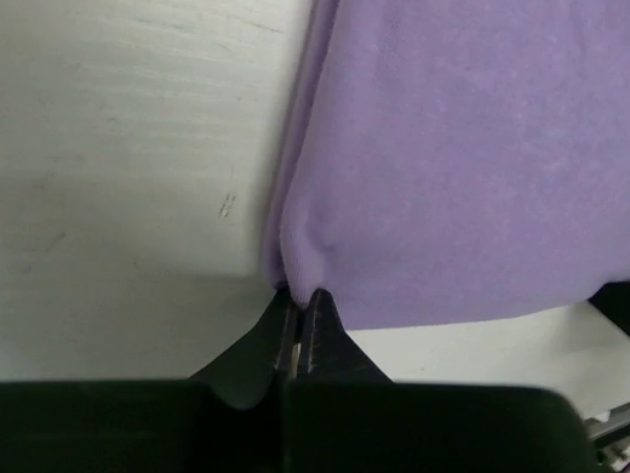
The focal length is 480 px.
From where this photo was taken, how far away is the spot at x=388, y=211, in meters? About 0.147m.
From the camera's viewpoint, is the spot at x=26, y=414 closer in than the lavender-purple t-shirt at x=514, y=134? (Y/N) Y.
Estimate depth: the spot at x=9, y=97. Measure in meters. About 0.088m.
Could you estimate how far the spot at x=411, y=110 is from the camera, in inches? About 5.2in.
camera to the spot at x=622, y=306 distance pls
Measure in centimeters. About 24.1cm.
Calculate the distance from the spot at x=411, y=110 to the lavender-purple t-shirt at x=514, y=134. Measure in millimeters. About 45mm.
